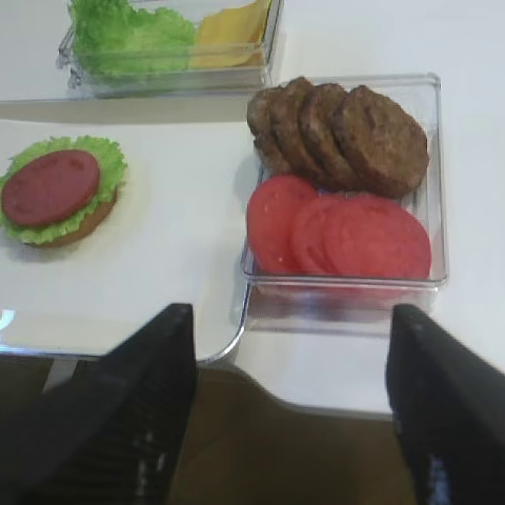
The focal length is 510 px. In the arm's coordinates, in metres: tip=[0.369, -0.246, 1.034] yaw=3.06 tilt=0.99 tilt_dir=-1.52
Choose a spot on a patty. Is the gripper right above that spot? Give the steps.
Patty: at (382, 142)
Spot straight below the gripper: (363, 488)
Error right in the image: about 0.037 m
Error up in the image: about 0.231 m
Image right, in the arm's axes = (cos(yaw), sin(yaw)) = (cos(3.06), sin(3.06)) = (-0.997, 0.082)
Image up, in the arm's axes = (-sin(yaw), cos(yaw)) = (-0.082, -0.997)
Move = error right * image right + error up * image up = 0.037 * (-0.997, 0.082) + 0.231 * (-0.082, -0.997) = (-0.056, -0.227) m
Goal = tip + move = (0.369, -0.246) + (-0.056, -0.227) = (0.313, -0.473) m
Length of the move = sqrt((-0.056)^2 + (-0.227)^2) = 0.234 m
Lined up (within 0.02 m)? 0.234 >= 0.02, so no
